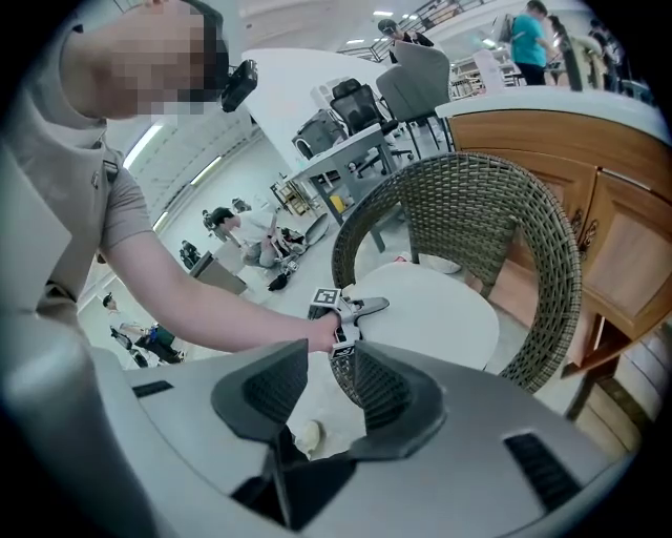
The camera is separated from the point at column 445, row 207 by 31cm.
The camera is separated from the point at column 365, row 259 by 123cm.
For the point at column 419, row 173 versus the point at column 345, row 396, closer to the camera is the point at column 419, row 173.
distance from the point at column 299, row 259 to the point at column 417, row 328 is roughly 167cm
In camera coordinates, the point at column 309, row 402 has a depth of 68cm.
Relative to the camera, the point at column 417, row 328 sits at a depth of 34cm.
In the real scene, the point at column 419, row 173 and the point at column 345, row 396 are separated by 91cm, point to point.
